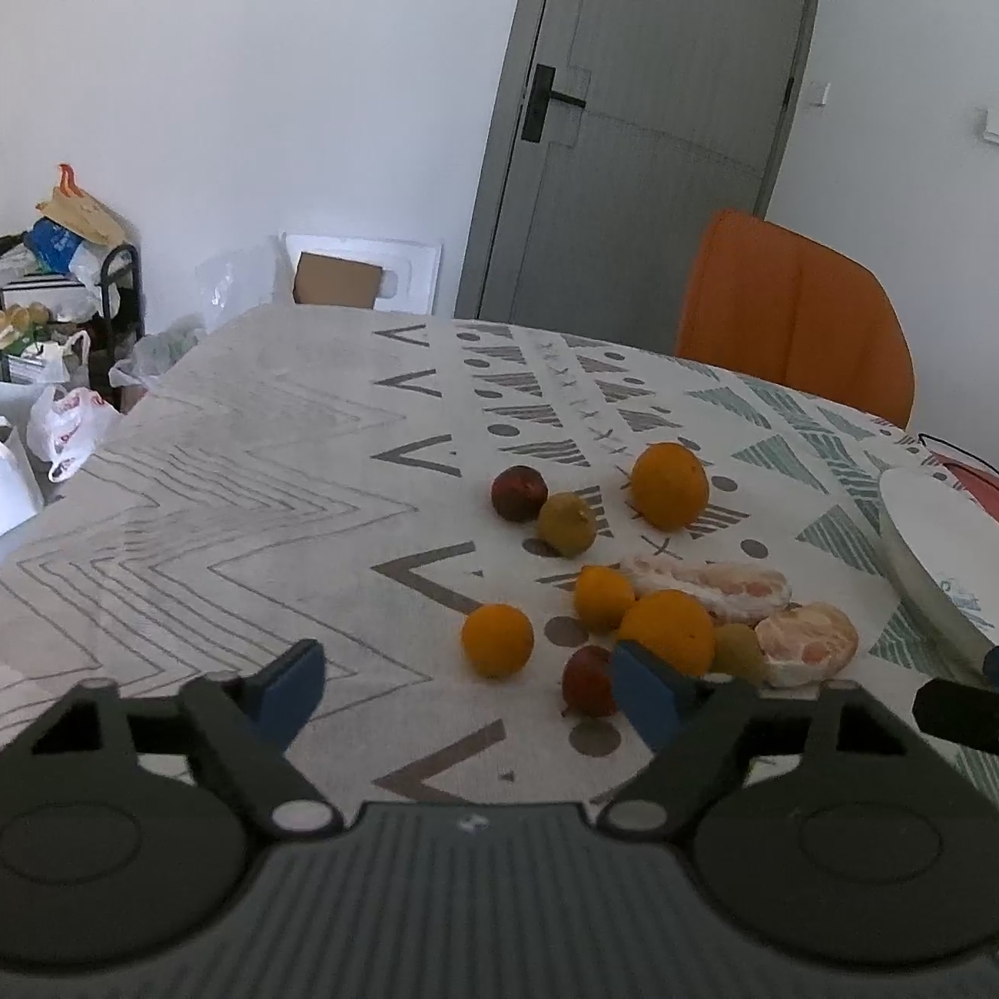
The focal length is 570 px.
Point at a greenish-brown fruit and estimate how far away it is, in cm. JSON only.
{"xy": [738, 651], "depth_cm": 19.8}
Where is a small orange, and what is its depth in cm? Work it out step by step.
Position in the image: (496, 640)
Endpoints: (480, 606), (514, 674)
Apparent span = √((514 - 480)² + (674 - 606)²) = 76 px
Real span ≈ 2.6 cm
Distance = focal length × real span / apparent span = 570 × 2.6 / 76 = 19.5 cm
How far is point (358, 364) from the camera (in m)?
0.37
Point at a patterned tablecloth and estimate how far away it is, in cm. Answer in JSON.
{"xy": [230, 521], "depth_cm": 22.7}
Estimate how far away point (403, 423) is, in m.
0.31
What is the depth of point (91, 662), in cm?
16.0
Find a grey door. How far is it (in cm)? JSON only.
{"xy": [637, 154], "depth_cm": 136.2}
